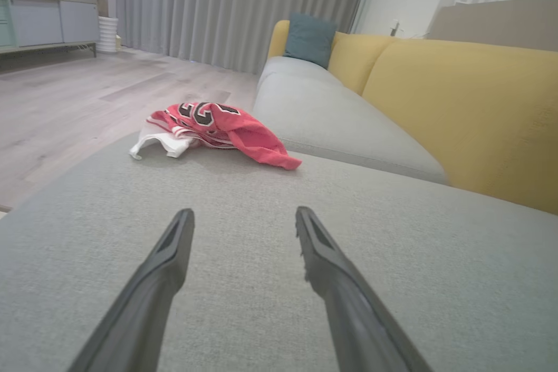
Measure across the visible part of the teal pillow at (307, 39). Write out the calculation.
Actual size ≈ 43.1 cm
Edge pixels: (288, 35), (331, 45)
Size in the image = sqrt((331 - 288)^2 + (45 - 35)^2) = 44 px
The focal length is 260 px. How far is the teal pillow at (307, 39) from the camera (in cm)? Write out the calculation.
Depth = focal length * actual size / size in the image = 260 * 43.1 / 44 = 254.7 cm
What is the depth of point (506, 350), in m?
0.21
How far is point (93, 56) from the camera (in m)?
2.67
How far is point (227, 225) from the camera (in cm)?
27.9
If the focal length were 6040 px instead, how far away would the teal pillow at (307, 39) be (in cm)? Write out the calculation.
Depth = focal length * actual size / size in the image = 6040 * 43.1 / 44 = 5916.5 cm
